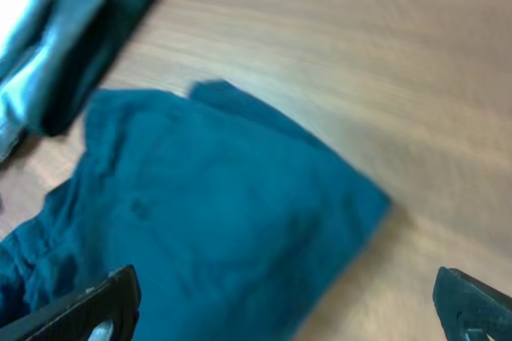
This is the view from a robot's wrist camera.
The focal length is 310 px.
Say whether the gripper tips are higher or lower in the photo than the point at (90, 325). Higher
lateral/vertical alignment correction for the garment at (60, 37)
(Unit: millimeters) 276 millimeters left, then 64 millimeters up
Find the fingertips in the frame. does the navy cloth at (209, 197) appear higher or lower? Higher
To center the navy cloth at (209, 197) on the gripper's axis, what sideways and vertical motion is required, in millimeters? 57 millimeters left, then 32 millimeters down
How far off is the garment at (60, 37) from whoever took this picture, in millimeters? Approx. 357 millimeters
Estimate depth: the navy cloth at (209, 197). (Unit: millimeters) Approx. 207 millimeters
